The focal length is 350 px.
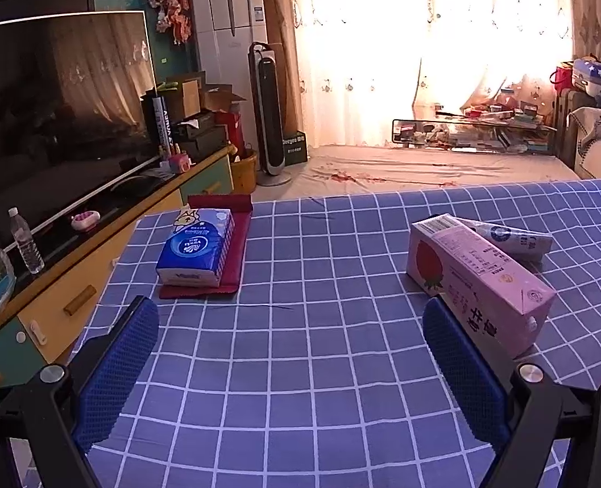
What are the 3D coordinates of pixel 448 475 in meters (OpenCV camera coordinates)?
(0.075, 0.119, 0.137)

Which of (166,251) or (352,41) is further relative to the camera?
(352,41)

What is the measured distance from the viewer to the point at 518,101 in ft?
6.971

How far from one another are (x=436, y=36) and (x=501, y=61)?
0.549 m

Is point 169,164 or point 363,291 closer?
point 363,291

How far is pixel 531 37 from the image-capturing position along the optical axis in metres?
1.860

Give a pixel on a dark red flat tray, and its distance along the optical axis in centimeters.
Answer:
(233, 265), 29.9 centimeters

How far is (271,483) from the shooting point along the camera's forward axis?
0.477ft

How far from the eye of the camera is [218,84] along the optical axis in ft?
6.787

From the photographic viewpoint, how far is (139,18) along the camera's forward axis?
1415 millimetres

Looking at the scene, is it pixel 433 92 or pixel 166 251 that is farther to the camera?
pixel 433 92

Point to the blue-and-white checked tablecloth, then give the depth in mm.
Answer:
(290,373), 209 mm

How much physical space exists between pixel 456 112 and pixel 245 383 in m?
2.721

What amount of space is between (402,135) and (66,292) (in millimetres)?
2243

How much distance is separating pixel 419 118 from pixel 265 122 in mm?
1191

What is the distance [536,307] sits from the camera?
167 mm

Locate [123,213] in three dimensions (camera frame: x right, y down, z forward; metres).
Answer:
(-0.698, -0.107, 1.251)

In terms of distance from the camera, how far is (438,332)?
0.332ft

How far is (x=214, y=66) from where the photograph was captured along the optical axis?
2103 mm
